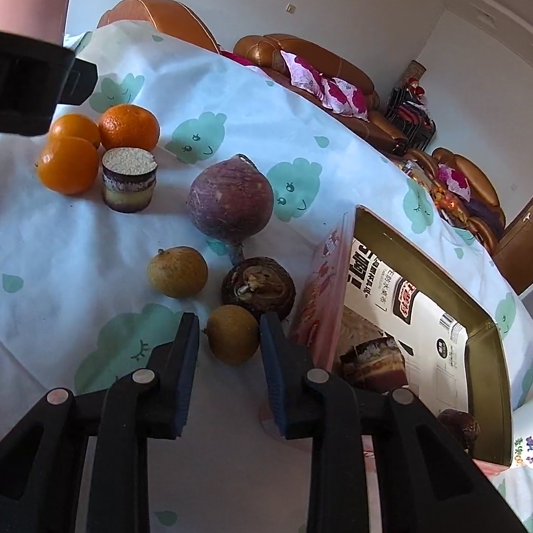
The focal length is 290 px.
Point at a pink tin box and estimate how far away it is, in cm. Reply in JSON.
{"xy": [321, 286], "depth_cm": 14.7}
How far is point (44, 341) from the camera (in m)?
0.101
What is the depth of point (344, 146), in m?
0.229
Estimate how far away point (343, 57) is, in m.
2.587
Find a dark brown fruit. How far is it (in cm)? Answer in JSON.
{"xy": [259, 288], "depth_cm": 13.7}
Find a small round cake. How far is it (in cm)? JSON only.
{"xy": [129, 179], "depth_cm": 14.8}
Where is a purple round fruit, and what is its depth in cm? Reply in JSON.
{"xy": [231, 197], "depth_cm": 14.6}
